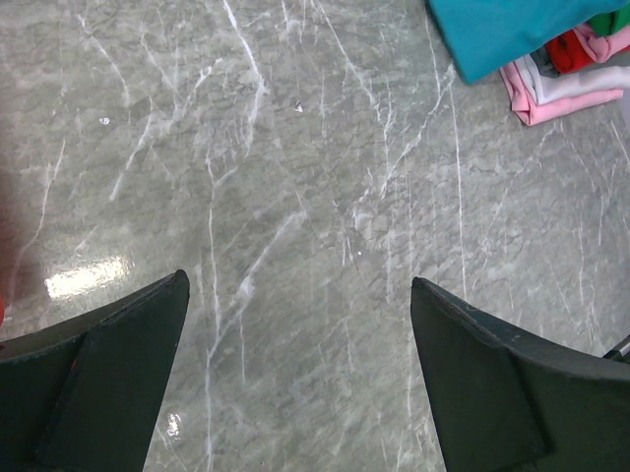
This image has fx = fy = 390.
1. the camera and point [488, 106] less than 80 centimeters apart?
Yes.
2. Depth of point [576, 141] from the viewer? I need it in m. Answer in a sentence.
From where the picture was taken, point [576, 141] is about 0.582 meters away.
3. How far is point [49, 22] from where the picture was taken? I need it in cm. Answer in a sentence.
Point [49, 22] sits 30.7 centimeters from the camera.
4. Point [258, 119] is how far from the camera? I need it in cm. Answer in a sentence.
Point [258, 119] appears at a camera distance of 36.9 centimeters.
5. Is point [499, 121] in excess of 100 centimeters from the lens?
No.
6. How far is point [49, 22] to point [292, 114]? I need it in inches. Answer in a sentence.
Point [292, 114] lies at a distance from point [49, 22] of about 8.4 inches.
